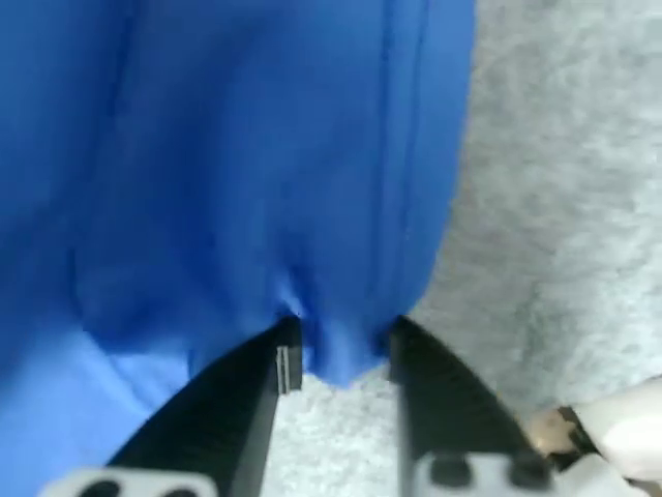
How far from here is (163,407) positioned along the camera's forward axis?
94 millimetres

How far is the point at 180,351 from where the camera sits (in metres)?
0.117

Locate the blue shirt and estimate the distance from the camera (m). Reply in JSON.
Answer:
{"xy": [248, 185], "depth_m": 0.104}

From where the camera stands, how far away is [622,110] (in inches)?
4.12

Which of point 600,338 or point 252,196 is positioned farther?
point 600,338

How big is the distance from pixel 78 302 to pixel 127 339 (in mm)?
14

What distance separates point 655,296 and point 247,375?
0.386 feet

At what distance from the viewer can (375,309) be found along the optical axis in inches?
4.61

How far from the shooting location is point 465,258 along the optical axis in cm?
11.9

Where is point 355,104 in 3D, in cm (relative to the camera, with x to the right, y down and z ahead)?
(0.5, -3.0, 9.7)

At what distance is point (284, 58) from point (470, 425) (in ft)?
0.260

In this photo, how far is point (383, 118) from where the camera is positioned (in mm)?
98

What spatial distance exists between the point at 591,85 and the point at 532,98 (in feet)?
0.044

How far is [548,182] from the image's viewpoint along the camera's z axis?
111 millimetres

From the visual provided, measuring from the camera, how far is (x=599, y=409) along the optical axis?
14.9 centimetres

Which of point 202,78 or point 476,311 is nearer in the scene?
point 202,78

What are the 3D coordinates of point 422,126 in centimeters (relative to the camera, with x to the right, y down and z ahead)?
(1.9, -2.6, 9.8)
